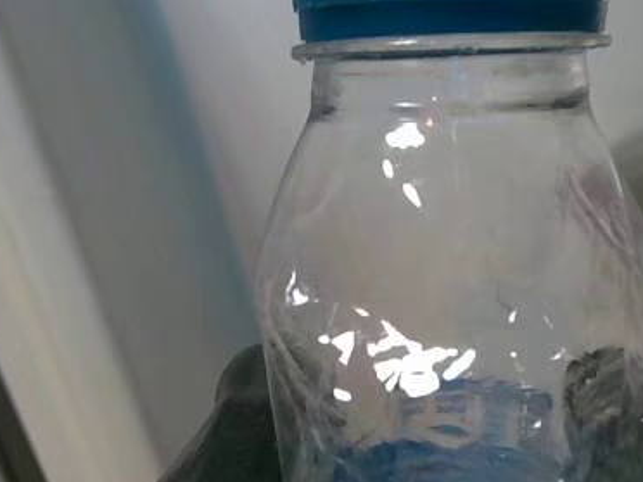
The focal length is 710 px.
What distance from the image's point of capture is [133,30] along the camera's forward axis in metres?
0.143

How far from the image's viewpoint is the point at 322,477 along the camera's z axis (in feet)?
0.214

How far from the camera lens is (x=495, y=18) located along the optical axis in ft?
0.201

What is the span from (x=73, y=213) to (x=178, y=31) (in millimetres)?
40

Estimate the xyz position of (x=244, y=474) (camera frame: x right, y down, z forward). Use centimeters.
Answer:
(-0.7, 2.2, 6.6)

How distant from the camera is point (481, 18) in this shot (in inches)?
2.41

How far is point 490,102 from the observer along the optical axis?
67mm

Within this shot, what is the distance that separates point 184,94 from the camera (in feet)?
0.481

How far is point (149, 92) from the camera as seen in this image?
0.476ft

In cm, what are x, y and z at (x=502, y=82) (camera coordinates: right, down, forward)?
(1.7, -1.5, 6.6)

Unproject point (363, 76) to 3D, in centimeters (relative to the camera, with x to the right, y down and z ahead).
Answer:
(0.4, -1.6, 7.0)

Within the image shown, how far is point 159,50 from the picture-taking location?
145 millimetres

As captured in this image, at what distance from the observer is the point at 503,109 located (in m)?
0.067
